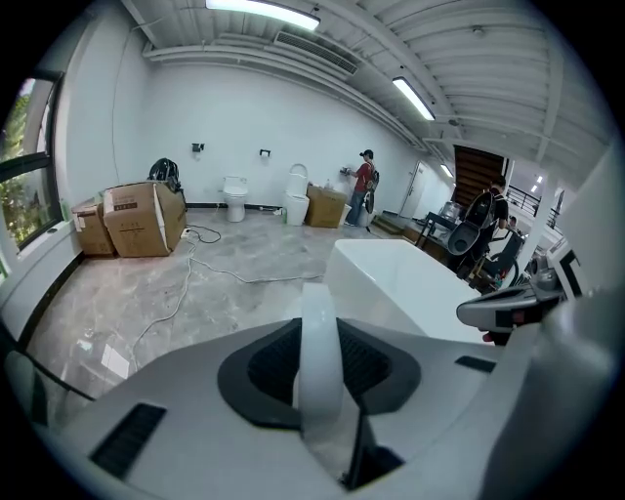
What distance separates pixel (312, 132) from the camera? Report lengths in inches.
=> 90.0
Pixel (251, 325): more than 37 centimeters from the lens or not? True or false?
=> true
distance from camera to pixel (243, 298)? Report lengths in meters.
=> 0.933
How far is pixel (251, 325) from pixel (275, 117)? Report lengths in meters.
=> 2.893
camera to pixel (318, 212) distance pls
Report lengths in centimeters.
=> 234.6
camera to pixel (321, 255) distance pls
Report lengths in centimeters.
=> 169.0
